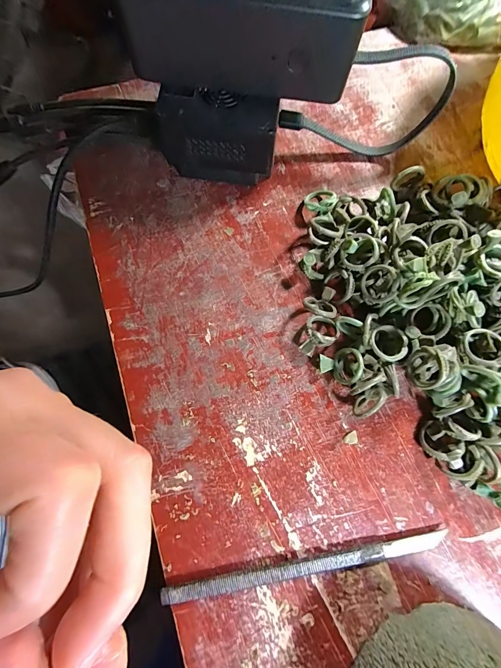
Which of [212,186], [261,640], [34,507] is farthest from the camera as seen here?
[212,186]

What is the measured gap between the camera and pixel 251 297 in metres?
0.215

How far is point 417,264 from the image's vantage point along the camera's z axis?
0.572 feet

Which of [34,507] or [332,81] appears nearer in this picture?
[34,507]

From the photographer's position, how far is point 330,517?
0.185 m

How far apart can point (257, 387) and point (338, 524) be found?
9.4cm

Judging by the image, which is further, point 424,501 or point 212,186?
point 212,186

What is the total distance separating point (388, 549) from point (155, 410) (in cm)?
16.2

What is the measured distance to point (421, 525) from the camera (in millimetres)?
185

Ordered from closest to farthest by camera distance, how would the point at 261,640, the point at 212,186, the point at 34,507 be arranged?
1. the point at 34,507
2. the point at 261,640
3. the point at 212,186

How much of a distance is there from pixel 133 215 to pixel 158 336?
0.095 m

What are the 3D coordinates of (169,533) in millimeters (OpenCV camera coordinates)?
(-48, 117, 179)

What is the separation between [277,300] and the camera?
0.705 feet

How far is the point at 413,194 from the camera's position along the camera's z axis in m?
0.224

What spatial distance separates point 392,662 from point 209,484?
125mm

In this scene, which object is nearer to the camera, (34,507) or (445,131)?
(34,507)

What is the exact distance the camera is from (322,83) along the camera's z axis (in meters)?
0.179

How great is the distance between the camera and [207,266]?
219 millimetres

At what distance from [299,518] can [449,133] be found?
1.032ft

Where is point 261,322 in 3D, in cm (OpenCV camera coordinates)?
(0.7, -0.8, 21.1)

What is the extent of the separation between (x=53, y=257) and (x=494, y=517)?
92.4 cm

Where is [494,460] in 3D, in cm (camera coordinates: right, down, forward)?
(14.1, 7.3, 17.7)

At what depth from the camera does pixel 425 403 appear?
20.1cm
